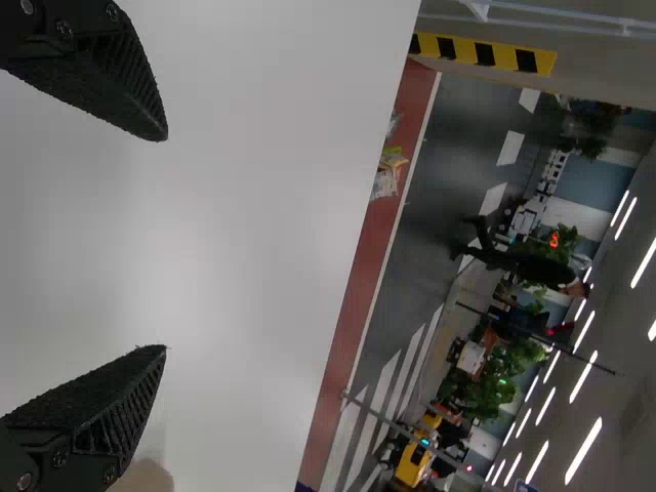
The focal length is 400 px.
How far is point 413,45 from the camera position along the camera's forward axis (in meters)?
2.07

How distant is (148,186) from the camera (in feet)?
0.94

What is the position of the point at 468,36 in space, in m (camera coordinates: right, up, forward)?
(0.668, 0.972, 1.884)

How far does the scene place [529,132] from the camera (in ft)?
25.42

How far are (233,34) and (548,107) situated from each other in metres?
10.17

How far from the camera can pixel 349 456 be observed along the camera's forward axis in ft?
16.71

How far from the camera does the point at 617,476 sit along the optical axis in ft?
14.55

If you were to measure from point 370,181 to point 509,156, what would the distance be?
7.15 m

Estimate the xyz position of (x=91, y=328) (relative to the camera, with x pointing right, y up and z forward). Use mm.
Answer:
(-171, -63, 290)

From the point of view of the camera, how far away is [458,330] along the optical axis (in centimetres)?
897.1

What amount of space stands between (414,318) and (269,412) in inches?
194.09

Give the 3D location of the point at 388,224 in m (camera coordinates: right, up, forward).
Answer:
(0.492, 0.136, 3.222)

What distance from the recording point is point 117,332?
0.31 m

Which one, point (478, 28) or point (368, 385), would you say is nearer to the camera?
point (478, 28)

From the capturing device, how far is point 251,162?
36.6cm

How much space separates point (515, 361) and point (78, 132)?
13606mm

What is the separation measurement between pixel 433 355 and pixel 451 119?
5126 millimetres

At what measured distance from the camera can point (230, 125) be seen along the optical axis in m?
0.33

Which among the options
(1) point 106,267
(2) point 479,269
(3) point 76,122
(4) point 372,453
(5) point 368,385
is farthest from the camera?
(2) point 479,269

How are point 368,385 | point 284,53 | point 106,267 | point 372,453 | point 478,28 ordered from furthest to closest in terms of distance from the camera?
1. point 372,453
2. point 368,385
3. point 478,28
4. point 284,53
5. point 106,267

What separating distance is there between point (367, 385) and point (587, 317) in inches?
287.96

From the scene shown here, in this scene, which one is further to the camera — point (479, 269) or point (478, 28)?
point (479, 269)

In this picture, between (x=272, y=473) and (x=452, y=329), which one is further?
(x=452, y=329)
